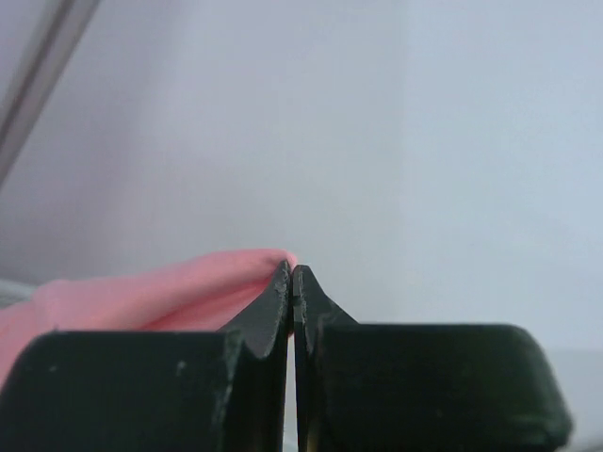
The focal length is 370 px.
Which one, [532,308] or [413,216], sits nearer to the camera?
[413,216]

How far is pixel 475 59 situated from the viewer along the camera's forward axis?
16.38 inches

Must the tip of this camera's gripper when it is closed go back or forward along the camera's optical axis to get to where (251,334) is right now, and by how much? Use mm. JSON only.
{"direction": "back", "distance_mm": 68}

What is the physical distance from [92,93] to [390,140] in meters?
0.367

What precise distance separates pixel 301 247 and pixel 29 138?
0.387 metres

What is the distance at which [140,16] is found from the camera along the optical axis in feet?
1.301

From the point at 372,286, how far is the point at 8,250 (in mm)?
570

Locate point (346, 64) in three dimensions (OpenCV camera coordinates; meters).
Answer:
(0.050, -0.186, 0.418)

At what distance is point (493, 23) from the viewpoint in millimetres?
395

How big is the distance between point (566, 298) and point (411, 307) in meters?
0.256

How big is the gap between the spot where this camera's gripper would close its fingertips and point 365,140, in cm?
35.0

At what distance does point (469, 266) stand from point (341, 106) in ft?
1.044

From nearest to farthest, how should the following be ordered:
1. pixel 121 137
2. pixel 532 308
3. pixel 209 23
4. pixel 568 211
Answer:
pixel 209 23
pixel 121 137
pixel 568 211
pixel 532 308

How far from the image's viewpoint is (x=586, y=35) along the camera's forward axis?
0.401m

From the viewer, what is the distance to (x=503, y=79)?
0.427 metres

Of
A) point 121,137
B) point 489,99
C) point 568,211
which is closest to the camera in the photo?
point 489,99

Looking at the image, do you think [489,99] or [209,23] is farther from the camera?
[489,99]

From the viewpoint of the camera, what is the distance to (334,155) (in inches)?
18.72

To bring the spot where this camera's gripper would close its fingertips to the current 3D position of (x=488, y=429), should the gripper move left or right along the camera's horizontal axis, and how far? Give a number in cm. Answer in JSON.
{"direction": "right", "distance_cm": 1.8}

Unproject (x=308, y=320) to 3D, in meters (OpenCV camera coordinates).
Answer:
(0.001, 0.022, 0.090)

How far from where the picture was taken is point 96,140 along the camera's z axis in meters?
0.470

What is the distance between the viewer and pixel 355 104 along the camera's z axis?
17.39 inches

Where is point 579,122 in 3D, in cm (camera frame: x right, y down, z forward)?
(34.4, -13.0, 45.3)

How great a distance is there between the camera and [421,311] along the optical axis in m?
0.617

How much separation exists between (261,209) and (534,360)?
0.494 meters

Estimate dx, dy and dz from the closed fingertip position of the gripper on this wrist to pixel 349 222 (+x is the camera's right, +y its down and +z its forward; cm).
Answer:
(7.0, -2.6, 37.9)

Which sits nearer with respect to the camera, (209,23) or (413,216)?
(209,23)
